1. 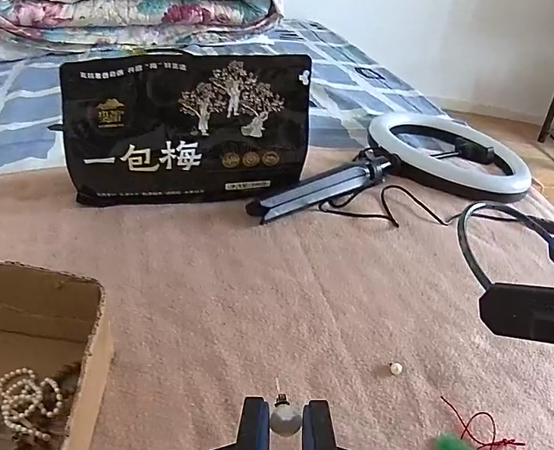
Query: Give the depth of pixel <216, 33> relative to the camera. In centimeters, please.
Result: 106.6
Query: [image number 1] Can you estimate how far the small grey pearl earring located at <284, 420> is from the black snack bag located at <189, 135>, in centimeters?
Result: 36.0
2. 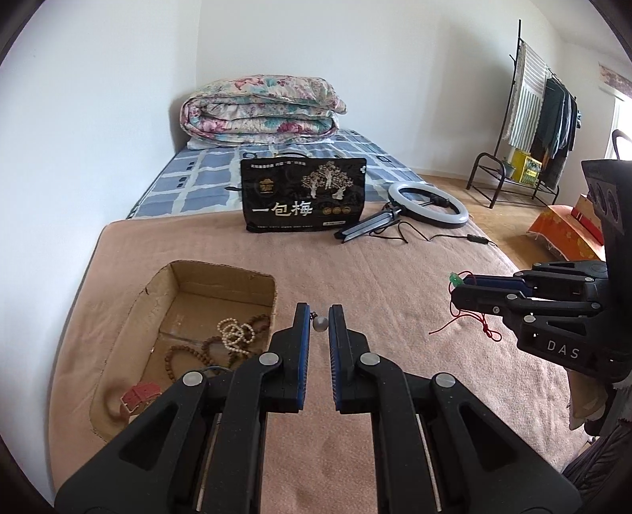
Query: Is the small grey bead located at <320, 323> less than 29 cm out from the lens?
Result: yes
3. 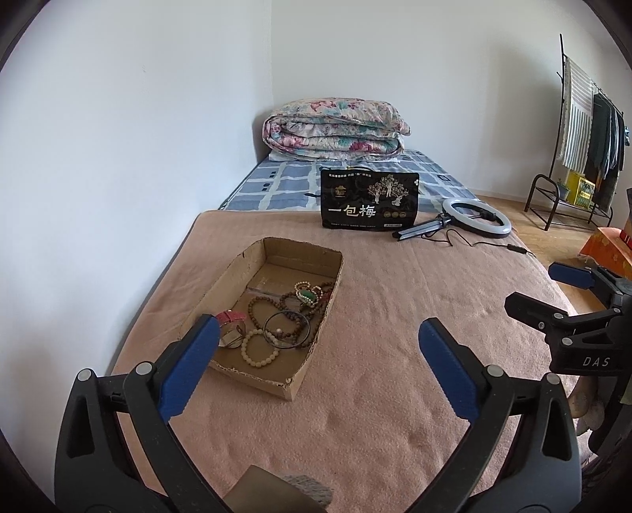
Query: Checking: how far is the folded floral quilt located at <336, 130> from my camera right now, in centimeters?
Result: 110.3
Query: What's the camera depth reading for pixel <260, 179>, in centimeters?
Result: 98.2
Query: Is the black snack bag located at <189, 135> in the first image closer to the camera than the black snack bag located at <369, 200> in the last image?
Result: yes
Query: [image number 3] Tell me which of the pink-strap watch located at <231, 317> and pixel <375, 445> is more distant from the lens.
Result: pink-strap watch located at <231, 317>
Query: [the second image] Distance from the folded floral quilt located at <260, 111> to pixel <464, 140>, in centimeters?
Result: 177.8
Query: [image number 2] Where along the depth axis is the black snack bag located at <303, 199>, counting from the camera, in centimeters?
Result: 45.2
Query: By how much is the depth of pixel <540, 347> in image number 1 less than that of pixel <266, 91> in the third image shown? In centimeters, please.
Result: 87.1
